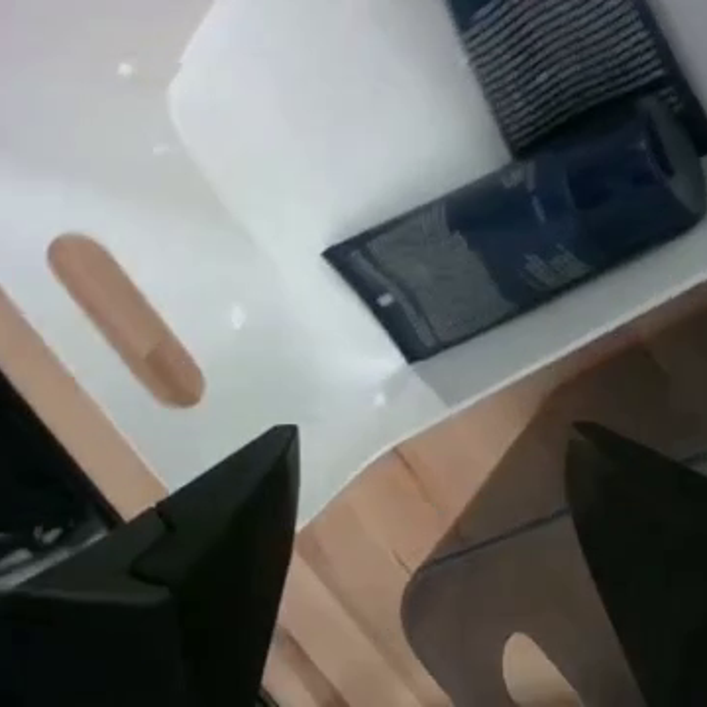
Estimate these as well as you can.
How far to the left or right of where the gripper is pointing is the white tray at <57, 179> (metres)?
Left: 0.100 metres
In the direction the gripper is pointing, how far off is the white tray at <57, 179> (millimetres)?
83 millimetres
